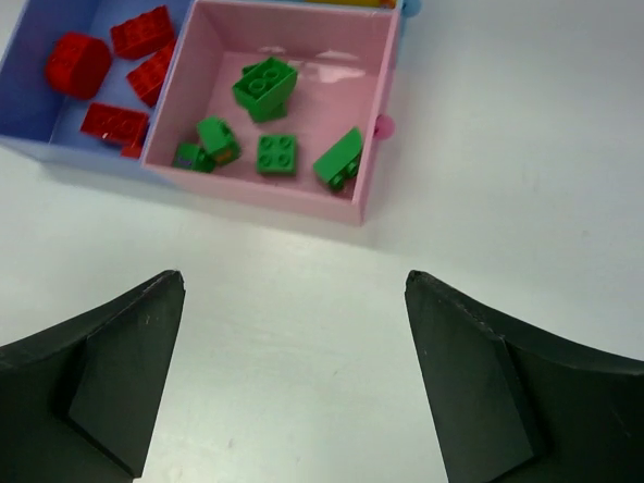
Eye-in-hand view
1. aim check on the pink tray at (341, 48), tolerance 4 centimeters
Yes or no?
No.
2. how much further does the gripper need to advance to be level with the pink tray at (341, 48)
Around 10.5 inches.
